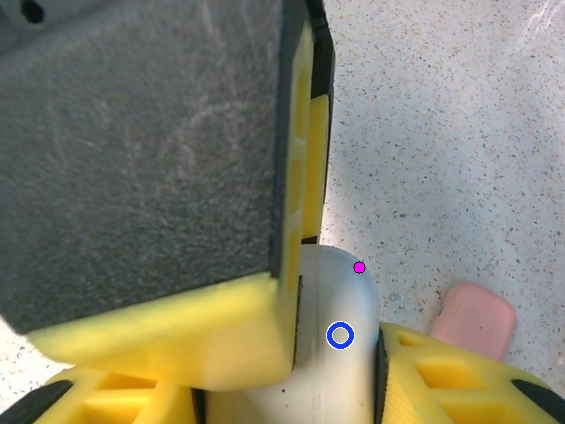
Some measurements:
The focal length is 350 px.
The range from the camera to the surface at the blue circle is 7.3cm.
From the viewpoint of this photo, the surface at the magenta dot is 7.9cm away.
